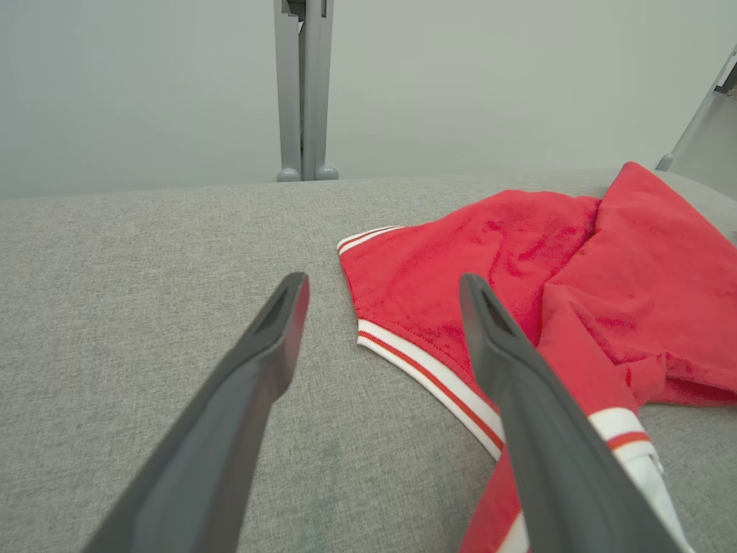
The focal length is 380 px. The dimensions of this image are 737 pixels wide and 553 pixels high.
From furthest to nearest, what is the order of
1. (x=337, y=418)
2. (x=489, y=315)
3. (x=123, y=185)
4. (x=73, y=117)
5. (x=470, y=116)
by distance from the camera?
(x=470, y=116) → (x=123, y=185) → (x=73, y=117) → (x=337, y=418) → (x=489, y=315)

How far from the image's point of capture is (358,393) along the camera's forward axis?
190mm

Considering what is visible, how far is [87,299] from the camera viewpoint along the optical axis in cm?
21.5

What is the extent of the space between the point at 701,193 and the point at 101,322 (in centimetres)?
65.9

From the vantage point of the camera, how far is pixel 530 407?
0.069 meters

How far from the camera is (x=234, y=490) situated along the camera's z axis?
66 millimetres

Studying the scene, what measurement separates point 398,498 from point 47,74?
2.016ft

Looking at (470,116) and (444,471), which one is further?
(470,116)

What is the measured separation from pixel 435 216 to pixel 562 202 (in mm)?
102

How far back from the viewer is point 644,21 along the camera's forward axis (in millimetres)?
670

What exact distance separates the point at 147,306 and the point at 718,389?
33.6 cm

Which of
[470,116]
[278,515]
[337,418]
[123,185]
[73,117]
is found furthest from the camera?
[470,116]

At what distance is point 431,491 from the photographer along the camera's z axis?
16.2 cm

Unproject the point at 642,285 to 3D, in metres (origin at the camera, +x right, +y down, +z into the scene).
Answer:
(0.203, 0.006, 0.266)

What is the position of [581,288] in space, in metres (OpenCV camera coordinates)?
(0.141, 0.007, 0.240)

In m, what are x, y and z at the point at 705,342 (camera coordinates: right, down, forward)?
(0.225, 0.045, 0.238)

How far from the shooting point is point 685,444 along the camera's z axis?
18.8cm

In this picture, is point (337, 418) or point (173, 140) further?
point (173, 140)

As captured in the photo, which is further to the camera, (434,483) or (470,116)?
(470,116)

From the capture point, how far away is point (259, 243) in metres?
0.269

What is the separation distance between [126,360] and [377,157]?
22.83 inches

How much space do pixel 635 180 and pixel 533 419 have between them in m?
0.388

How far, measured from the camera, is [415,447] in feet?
0.574
